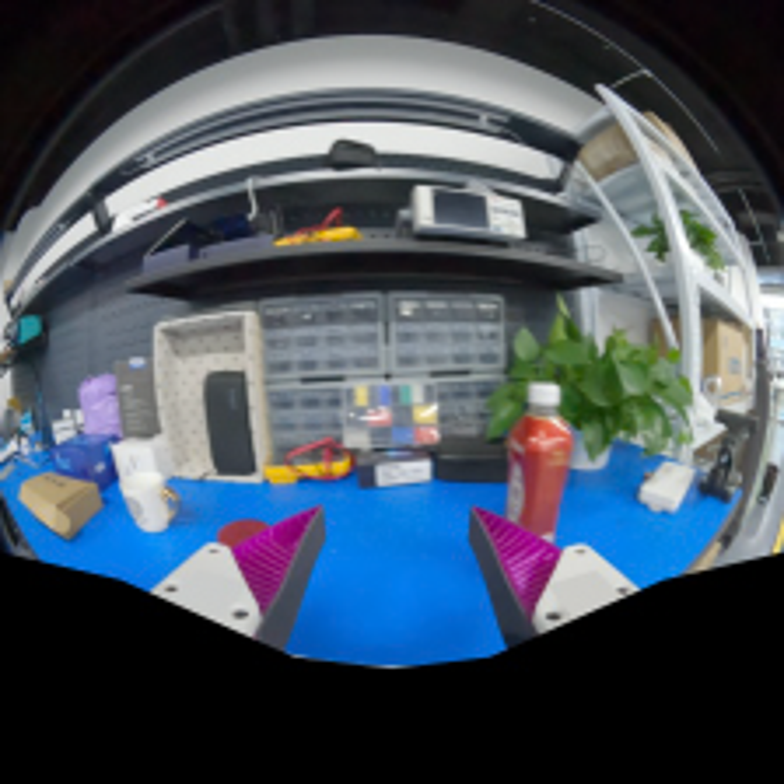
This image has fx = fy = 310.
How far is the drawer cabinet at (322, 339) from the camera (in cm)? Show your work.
Real size ≈ 18.4 cm
Edge pixels: (322, 295), (322, 379)
Size in the image = 379 - 295 = 84 px
Depth = focal length * real size / size in the image = 310 * 18.4 / 84 = 67.9 cm
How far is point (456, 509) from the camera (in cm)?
46.7
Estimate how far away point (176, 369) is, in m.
0.59
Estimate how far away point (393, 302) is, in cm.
64.2
